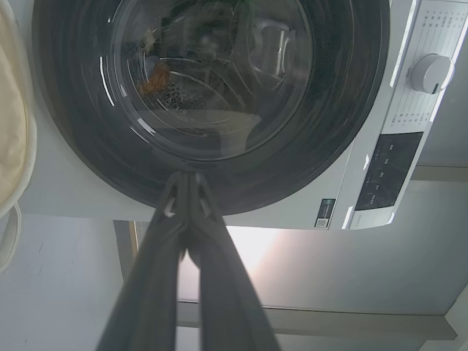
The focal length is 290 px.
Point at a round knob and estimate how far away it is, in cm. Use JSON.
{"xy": [434, 67], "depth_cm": 35.2}
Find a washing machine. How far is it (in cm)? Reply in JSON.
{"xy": [318, 76], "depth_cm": 40.8}
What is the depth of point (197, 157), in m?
0.478
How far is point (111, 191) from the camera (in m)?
0.558
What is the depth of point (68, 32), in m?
0.385
